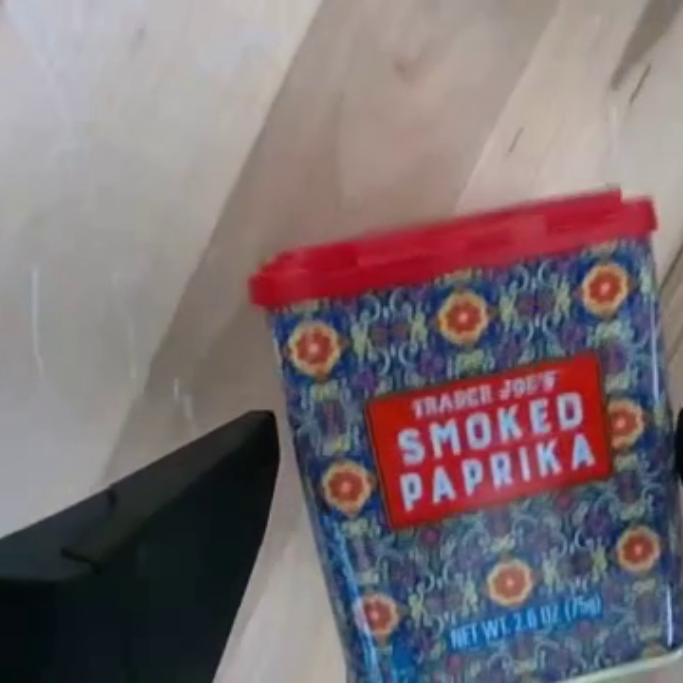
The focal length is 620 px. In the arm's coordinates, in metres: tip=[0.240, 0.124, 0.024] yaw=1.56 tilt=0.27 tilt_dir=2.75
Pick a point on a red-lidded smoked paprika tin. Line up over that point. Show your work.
Red-lidded smoked paprika tin: pixel (479, 473)
Where the gripper would land: (481, 446)
Error right in the picture ≈ -0.003 m
Error up in the picture ≈ 0.000 m
Picture right, in the arm's axes = (cos(yaw), sin(yaw)) = (cos(1.56), sin(1.56)) = (0.011, 1.000)
Picture up, in the arm's axes = (-sin(yaw), cos(yaw)) = (-1.000, 0.011)
Move = error right · picture right + error up · picture up = -0.003 · (0.011, 1.000) + 0.000 · (-1.000, 0.011) = (0.000, -0.003) m
New position = tip + move = (0.240, 0.124) + (0.000, -0.003) = (0.240, 0.121) m
Distance to move = √(0.000² + (-0.003)²) = 0.003 m
Already lined up (within 0.02 m)? 0.003 < 0.02, so yes
